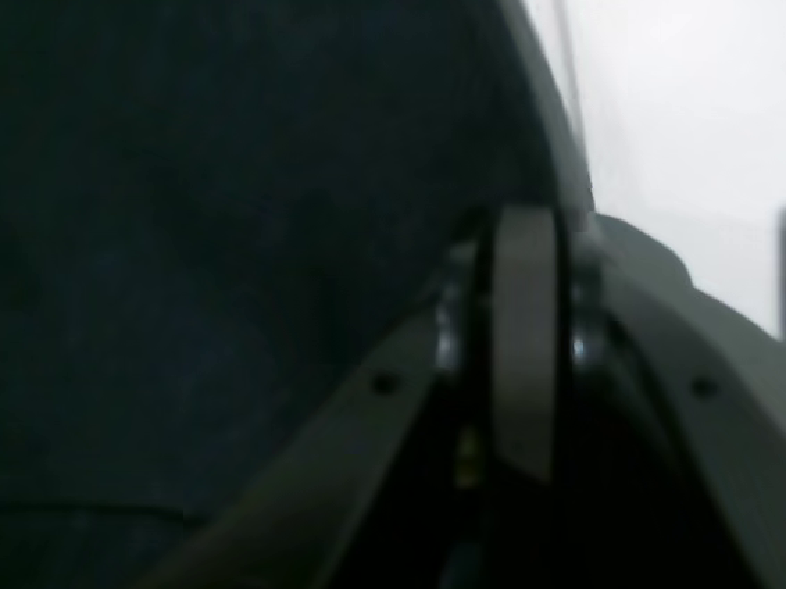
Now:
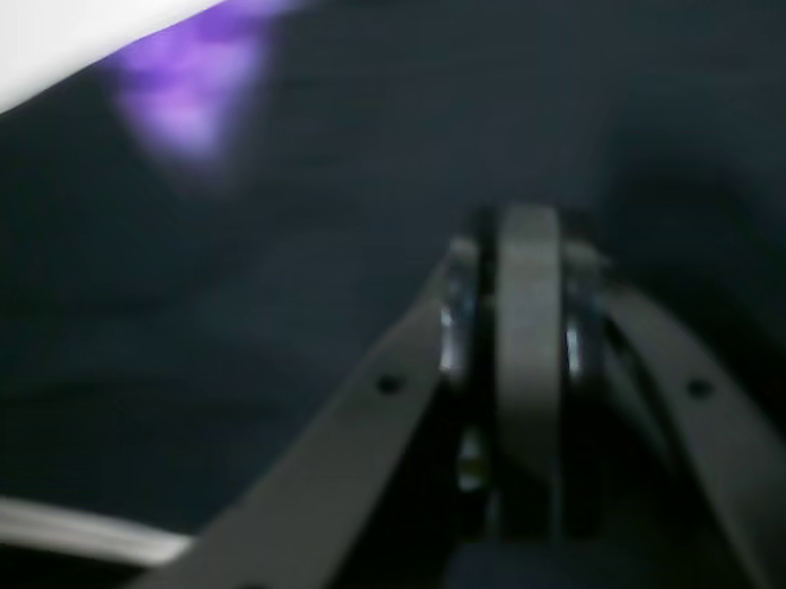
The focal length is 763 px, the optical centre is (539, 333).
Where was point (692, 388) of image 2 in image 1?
on the gripper
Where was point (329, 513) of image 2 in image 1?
on the gripper
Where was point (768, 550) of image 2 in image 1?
on the gripper
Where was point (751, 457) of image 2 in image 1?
on the gripper
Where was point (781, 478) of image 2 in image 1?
on the gripper
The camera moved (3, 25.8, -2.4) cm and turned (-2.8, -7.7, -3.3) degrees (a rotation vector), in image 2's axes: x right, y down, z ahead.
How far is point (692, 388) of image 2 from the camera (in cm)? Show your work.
Match in image 1: it moves with the camera, so can't triangulate
Depth by eye ≈ 8.4 cm
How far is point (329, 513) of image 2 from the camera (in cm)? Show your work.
Match in image 1: it moves with the camera, so can't triangulate
Depth by eye ≈ 6.7 cm
